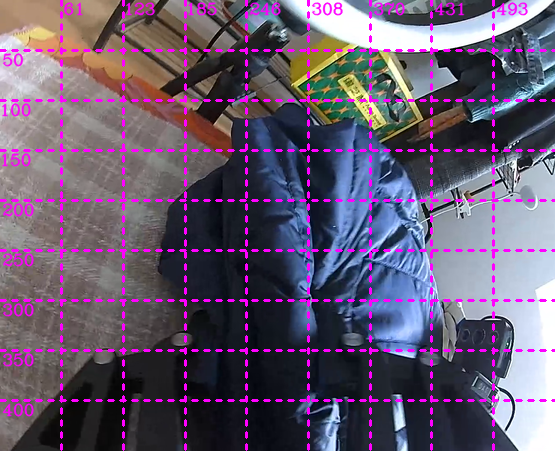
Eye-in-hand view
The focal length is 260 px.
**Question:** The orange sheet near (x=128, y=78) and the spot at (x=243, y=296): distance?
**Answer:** approx. 16.6 centimetres

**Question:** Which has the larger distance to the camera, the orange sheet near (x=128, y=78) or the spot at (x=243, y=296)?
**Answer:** the orange sheet near (x=128, y=78)

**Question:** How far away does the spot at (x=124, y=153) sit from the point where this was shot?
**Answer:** approx. 12.2 centimetres

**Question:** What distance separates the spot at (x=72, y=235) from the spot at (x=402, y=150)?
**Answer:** approx. 89.8 centimetres

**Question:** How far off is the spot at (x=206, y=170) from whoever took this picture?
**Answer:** approx. 16.6 centimetres

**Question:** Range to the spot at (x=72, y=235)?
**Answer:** approx. 8.8 centimetres

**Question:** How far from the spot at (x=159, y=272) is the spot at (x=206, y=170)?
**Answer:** approx. 8.0 centimetres

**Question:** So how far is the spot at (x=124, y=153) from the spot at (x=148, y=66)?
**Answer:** approx. 62.2 centimetres

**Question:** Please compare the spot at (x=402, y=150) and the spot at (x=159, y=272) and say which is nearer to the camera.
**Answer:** the spot at (x=159, y=272)

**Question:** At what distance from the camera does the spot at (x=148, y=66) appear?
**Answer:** approx. 54.0 centimetres

